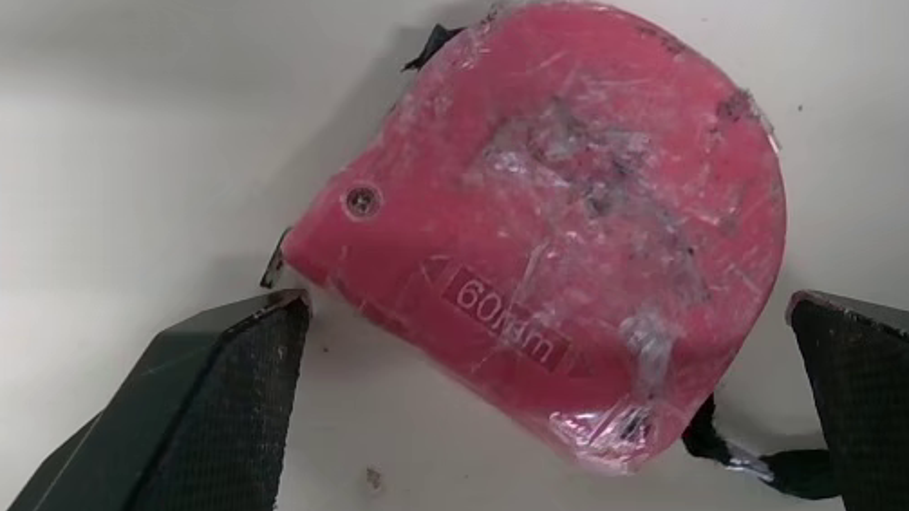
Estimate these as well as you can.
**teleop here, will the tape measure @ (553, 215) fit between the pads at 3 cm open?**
no

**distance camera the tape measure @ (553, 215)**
86 mm

